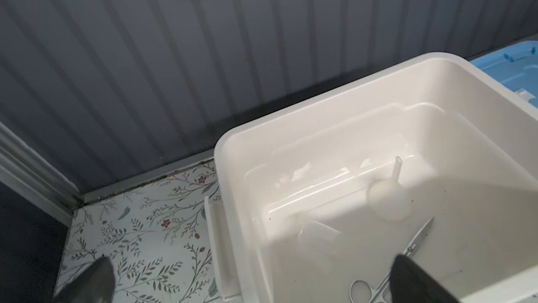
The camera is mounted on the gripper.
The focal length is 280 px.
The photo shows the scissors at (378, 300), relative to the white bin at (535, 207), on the left.
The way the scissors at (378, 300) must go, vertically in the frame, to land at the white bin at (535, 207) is up.
